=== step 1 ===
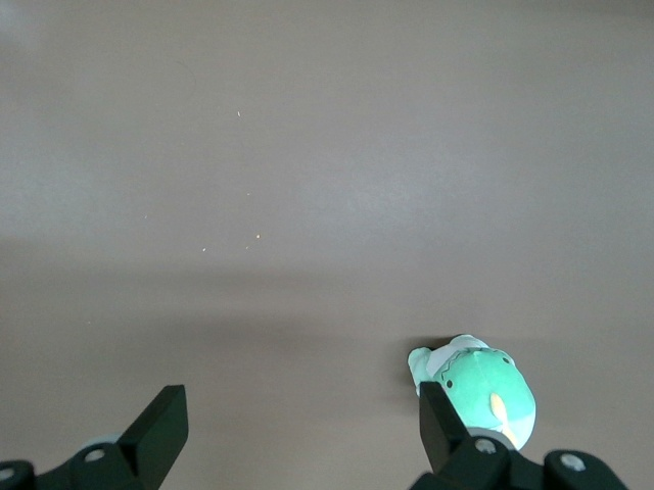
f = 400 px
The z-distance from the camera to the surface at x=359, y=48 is fifty-six centimetres.
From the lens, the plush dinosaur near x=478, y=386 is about forty-one centimetres away.
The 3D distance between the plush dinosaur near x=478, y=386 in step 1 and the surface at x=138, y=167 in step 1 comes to fifty-three centimetres.
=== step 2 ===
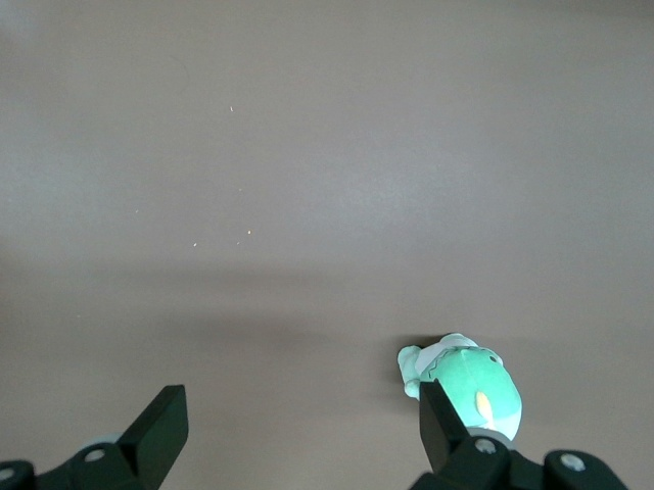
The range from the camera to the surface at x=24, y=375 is fifty-nine centimetres.
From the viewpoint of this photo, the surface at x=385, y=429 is fifty-nine centimetres away.
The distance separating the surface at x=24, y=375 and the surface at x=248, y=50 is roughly fifty-nine centimetres.
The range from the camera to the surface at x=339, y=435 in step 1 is fifty-nine centimetres.
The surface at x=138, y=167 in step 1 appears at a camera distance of fifty-eight centimetres.
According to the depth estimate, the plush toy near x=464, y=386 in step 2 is forty-one centimetres from the camera.
